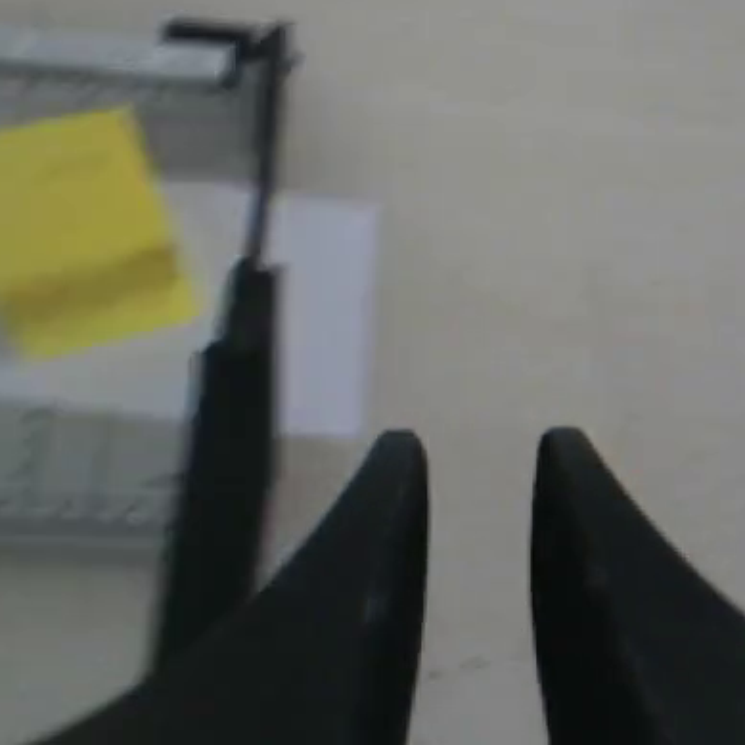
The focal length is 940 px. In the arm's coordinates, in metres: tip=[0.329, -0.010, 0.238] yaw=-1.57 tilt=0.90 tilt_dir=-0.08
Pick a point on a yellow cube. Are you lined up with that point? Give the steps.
Yellow cube: at (66, 246)
Where the gripper would land, going straight down: (396, 699)
Error right in the picture ≈ -0.115 m
Error up in the picture ≈ 0.119 m
Picture right, in the arm's axes = (cos(yaw), sin(yaw)) = (cos(-1.57), sin(-1.57)) = (0.001, -1.000)
Picture up, in the arm's axes = (-sin(yaw), cos(yaw)) = (1.000, 0.001)
Move = error right * picture right + error up * picture up = -0.115 * (0.001, -1.000) + 0.119 * (1.000, 0.001) = (0.119, 0.115) m
Goal = tip + move = (0.329, -0.010) + (0.119, 0.115) = (0.448, 0.105) m
Distance to move = sqrt(0.119^2 + 0.115^2) = 0.165 m
Lined up (within 0.02 m)? 0.165 >= 0.02, so no
